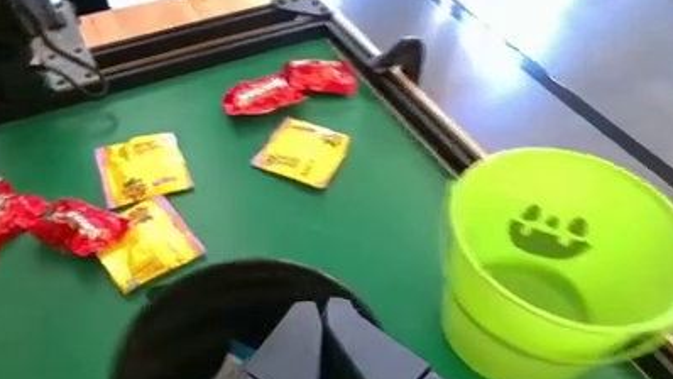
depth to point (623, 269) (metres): 0.407
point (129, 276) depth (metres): 0.426
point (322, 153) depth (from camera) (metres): 0.547
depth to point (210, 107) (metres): 0.594
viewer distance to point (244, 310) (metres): 0.341
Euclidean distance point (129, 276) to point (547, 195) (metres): 0.328
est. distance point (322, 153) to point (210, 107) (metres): 0.141
